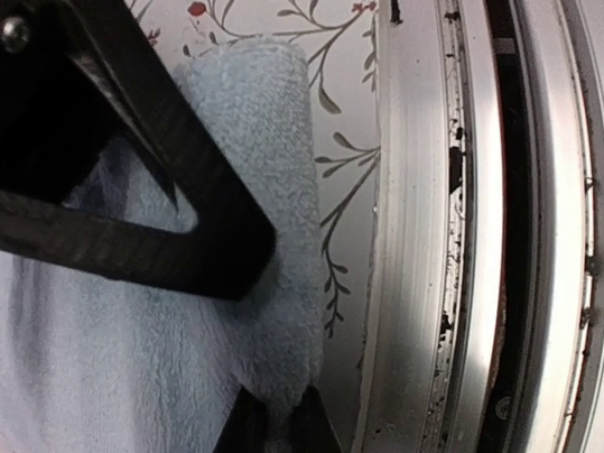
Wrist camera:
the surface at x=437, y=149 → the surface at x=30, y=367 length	0.20m
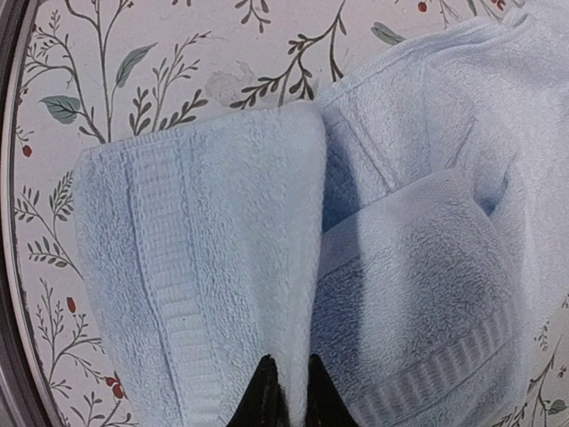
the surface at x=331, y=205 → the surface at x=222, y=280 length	0.05m
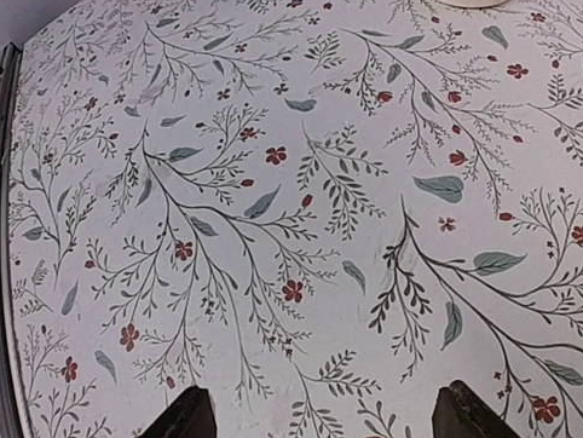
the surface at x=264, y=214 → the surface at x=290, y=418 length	0.13m
